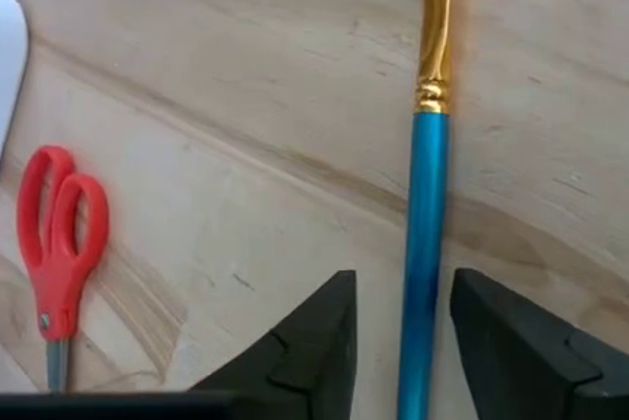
the thin paintbrush located at (433,118) lateral displacement	0.004 meters right.
the thin paintbrush located at (433,118) camera range	0.110 meters.
